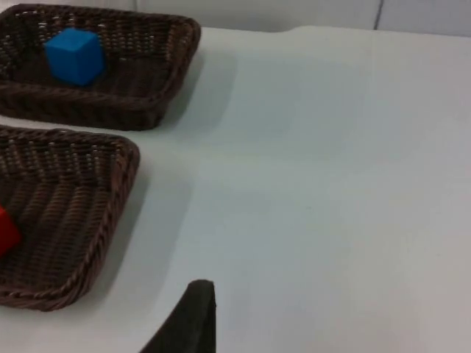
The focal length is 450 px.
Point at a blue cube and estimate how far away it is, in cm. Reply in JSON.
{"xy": [74, 53], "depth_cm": 57.0}
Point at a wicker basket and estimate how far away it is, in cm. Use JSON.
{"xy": [66, 180], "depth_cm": 50.4}
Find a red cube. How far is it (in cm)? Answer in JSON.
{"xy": [12, 237], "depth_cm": 43.8}
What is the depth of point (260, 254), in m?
0.451
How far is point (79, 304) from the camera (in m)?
0.421
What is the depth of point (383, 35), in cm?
70.4
